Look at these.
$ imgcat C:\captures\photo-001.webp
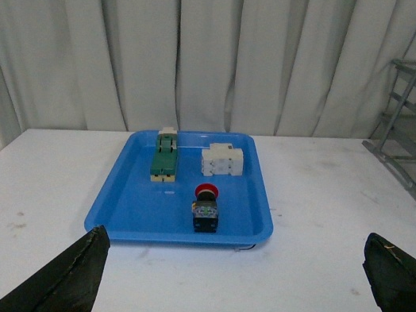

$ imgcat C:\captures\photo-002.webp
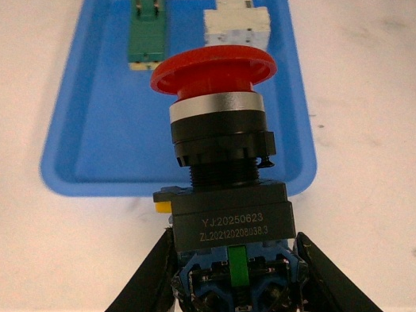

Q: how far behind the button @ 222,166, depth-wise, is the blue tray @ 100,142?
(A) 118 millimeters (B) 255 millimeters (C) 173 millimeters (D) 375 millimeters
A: (B)
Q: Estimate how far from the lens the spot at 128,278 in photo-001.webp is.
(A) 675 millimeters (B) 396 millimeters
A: (B)
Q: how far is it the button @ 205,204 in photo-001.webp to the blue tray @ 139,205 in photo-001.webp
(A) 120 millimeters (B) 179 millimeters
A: (A)
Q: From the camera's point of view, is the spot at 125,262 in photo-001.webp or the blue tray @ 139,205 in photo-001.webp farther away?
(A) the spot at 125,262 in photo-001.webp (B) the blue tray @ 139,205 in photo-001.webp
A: (B)
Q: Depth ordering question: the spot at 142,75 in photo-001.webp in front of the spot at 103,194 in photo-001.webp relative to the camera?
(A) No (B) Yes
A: (A)
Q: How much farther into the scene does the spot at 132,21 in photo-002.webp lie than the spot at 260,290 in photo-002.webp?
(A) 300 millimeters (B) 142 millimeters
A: (A)
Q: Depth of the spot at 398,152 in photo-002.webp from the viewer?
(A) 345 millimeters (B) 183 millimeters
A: (A)
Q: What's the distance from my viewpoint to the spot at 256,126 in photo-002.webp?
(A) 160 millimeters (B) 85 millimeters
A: (B)
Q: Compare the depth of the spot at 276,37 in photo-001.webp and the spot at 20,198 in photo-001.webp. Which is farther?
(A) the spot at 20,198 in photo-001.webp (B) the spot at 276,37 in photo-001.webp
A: (B)
